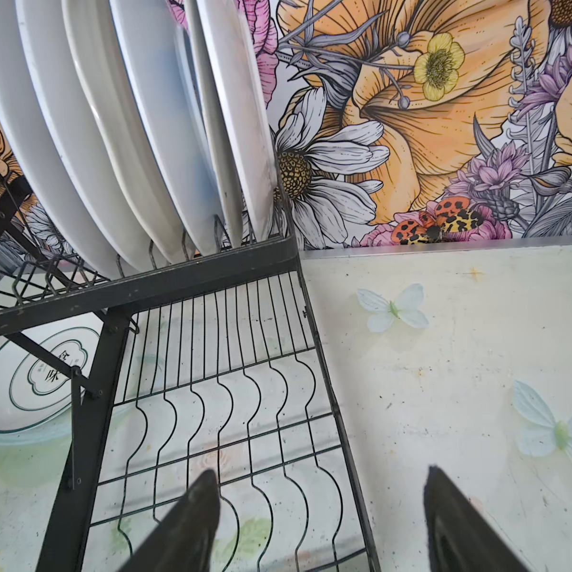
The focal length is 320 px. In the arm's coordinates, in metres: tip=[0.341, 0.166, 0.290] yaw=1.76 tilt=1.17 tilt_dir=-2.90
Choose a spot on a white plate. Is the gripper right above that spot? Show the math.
White plate: pixel (93, 42)
Going straight down, the gripper lands at: (353, 558)
Offset right in the image ≈ -0.104 m
Offset up in the image ≈ 0.176 m
Image right, in the arm's axes = (cos(yaw), sin(yaw)) = (cos(1.76), sin(1.76)) = (-0.188, 0.982)
Image up, in the arm's axes = (-sin(yaw), cos(yaw)) = (-0.982, -0.188)
Move = offset right · image right + offset up · image up = -0.104 · (-0.188, 0.982) + 0.176 · (-0.982, -0.188) = (-0.153, -0.135) m
Target = tip + move = (0.341, 0.166) + (-0.153, -0.135) = (0.188, 0.031) m
Distance to move = √((-0.153)² + (-0.135)²) = 0.204 m
Lined up (within 0.02 m)? 0.204 ≥ 0.02, so no
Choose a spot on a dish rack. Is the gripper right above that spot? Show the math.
Dish rack: pixel (210, 364)
Going straight down, the gripper lands at: (353, 558)
Offset right in the image ≈ -0.183 m
Offset up in the image ≈ 0.204 m
Image right, in the arm's axes = (cos(yaw), sin(yaw)) = (cos(1.76), sin(1.76)) = (-0.188, 0.982)
Image up, in the arm's axes = (-sin(yaw), cos(yaw)) = (-0.982, -0.188)
Move = offset right · image right + offset up · image up = -0.183 · (-0.188, 0.982) + 0.204 · (-0.982, -0.188) = (-0.166, -0.218) m
Target = tip + move = (0.341, 0.166) + (-0.166, -0.218) = (0.175, -0.052) m
Distance to move = √((-0.166)² + (-0.218)²) = 0.274 m
Lined up (within 0.02 m)? 0.274 ≥ 0.02, so no
